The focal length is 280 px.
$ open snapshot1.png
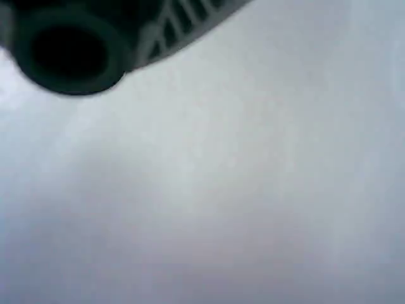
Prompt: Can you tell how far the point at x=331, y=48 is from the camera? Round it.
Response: 14 cm

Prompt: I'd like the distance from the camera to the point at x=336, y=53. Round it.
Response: 14 cm

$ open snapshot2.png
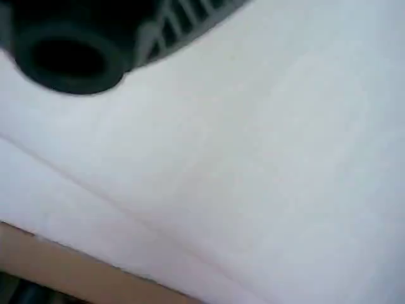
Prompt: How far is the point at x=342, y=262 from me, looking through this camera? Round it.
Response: 33 cm

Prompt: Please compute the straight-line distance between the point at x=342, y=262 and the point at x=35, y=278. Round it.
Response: 34 cm

